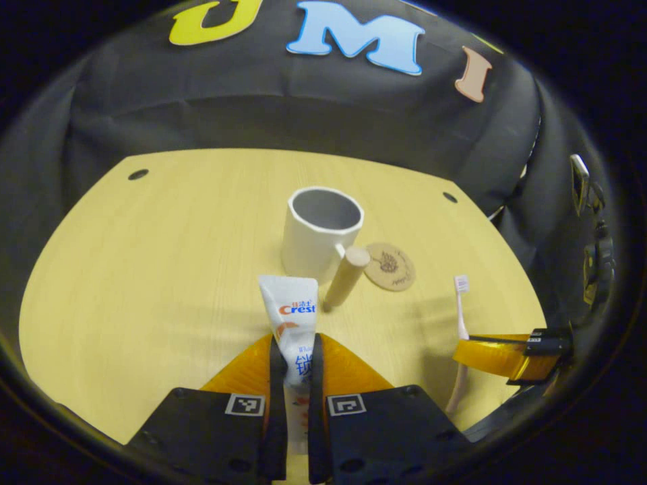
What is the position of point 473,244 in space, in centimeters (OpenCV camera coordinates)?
(38.0, 0.0, 44.8)

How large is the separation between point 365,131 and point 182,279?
62.8cm

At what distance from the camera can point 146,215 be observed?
11.04 inches

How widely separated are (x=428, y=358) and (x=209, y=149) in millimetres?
717

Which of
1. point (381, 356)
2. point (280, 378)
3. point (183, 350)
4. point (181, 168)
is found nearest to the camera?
point (280, 378)

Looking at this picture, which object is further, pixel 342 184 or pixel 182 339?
pixel 342 184

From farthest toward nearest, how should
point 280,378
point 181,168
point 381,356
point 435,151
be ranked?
point 435,151 > point 181,168 > point 381,356 > point 280,378

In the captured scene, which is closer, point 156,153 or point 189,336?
point 189,336

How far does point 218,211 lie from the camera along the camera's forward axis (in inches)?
12.74

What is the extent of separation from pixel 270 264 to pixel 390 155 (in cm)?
58.3

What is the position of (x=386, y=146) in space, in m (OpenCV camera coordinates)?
(0.208, -0.345, 0.606)

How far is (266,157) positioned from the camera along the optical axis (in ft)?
1.653

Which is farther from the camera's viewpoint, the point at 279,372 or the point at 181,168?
the point at 181,168

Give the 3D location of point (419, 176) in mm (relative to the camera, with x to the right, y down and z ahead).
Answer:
(333, -257, 657)

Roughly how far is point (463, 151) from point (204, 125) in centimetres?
86.2

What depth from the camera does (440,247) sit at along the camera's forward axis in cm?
39.6

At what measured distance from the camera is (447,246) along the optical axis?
1.328ft

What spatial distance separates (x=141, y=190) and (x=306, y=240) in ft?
1.311

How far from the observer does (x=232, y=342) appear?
19.0 centimetres

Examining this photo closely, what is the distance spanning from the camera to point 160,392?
0.117m

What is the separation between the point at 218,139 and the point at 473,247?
0.771m

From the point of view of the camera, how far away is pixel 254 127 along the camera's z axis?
0.516 m

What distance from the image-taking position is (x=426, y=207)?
49.9 cm
